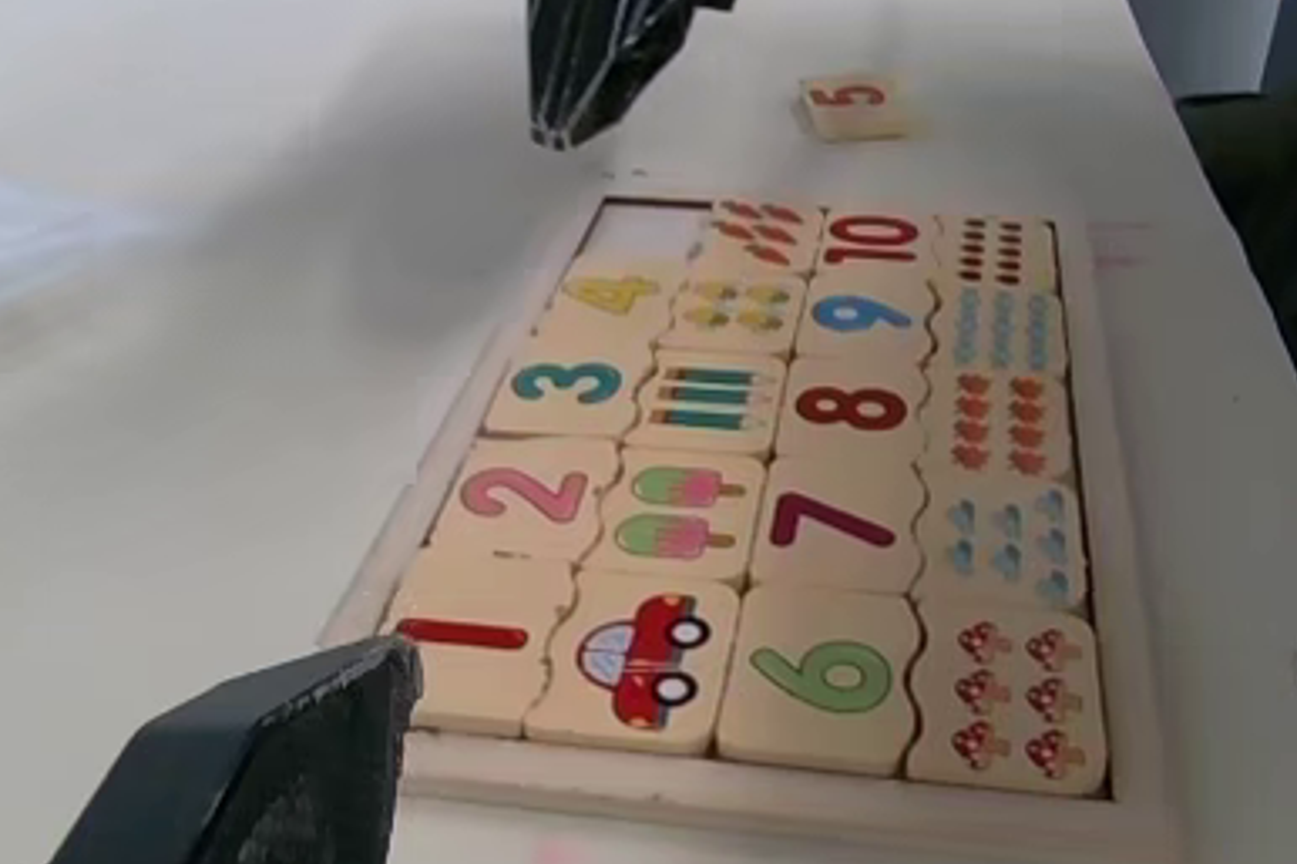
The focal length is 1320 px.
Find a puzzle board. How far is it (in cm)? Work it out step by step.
Location: (757, 546)
Edges: (412, 489), (1133, 545)
Size in the image = √((1133 - 412)² + (545 - 489)²) = 723 px
Actual size ≈ 12.7 cm
Distance from the camera = focal length · actual size / size in the image = 1320 · 12.7 / 723 = 23.2 cm
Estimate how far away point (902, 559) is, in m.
0.22
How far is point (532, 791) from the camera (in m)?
0.18
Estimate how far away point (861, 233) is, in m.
0.31
